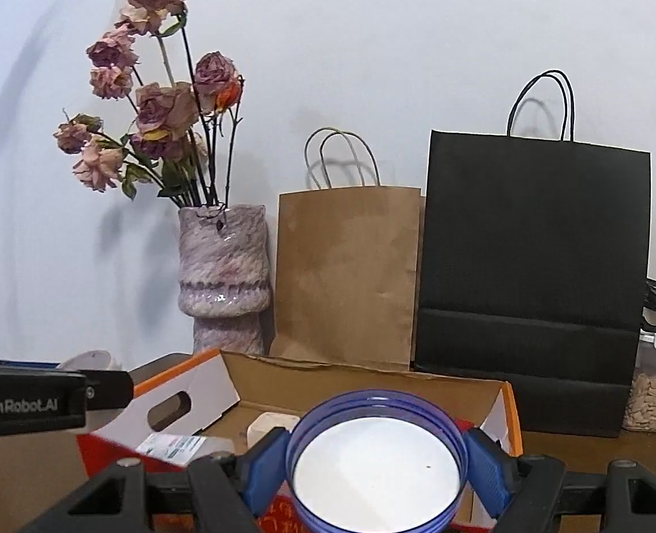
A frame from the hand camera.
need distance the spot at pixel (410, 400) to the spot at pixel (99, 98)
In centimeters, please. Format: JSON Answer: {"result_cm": 92}
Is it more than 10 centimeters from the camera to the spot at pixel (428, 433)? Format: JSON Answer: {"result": true}
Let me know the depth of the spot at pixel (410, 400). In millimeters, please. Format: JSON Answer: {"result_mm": 150}
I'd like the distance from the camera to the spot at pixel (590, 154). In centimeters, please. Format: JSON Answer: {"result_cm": 38}
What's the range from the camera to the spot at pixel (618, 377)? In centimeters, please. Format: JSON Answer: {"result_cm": 37}
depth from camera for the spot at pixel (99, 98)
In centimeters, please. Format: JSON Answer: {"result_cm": 77}
